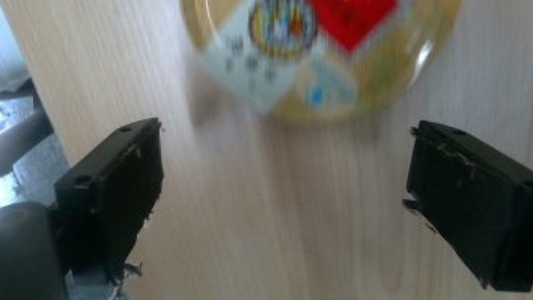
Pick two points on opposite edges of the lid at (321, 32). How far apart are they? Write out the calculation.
Real size ≈ 6.6 cm
Edges: (190, 32), (447, 32)
Apparent size = 447 - 190 = 257 px
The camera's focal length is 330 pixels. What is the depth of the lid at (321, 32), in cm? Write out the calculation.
Distance from the camera = focal length × real size / apparent size = 330 × 6.6 / 257 = 8.5 cm
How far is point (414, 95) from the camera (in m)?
0.11
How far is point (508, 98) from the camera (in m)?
0.11
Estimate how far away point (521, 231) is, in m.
0.06
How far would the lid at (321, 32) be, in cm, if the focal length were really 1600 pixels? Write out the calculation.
Distance from the camera = focal length × real size / apparent size = 1600 × 6.6 / 257 = 41.1 cm
